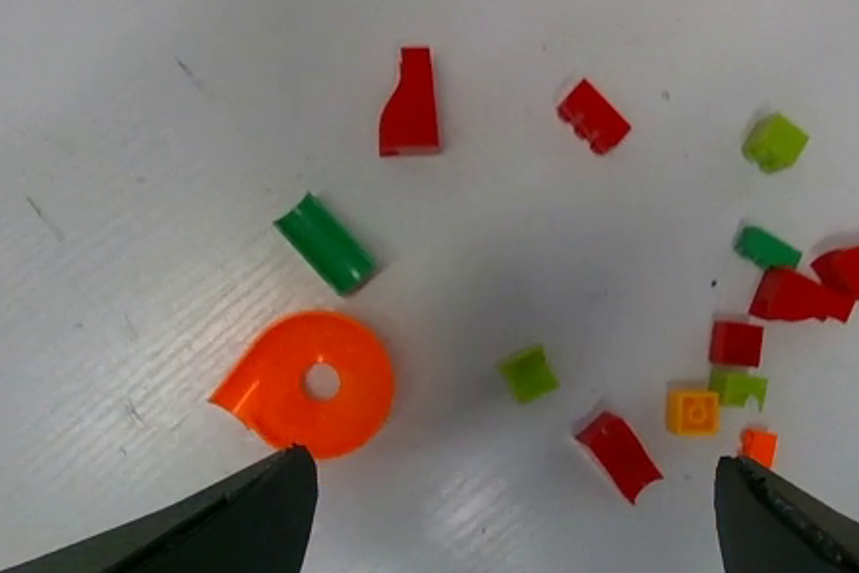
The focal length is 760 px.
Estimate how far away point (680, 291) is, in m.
0.284
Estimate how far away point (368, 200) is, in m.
0.257
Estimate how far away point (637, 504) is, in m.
0.286
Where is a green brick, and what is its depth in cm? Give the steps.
Pixel: (759, 246)
Edge pixels: (739, 235), (795, 266)
Size in pixels = sqrt((795 - 739)^2 + (266 - 235)^2) = 64 px
True size: about 2.5 cm
Depth = focal length * true size / size in pixels = 760 * 2.5 / 64 = 29.7 cm
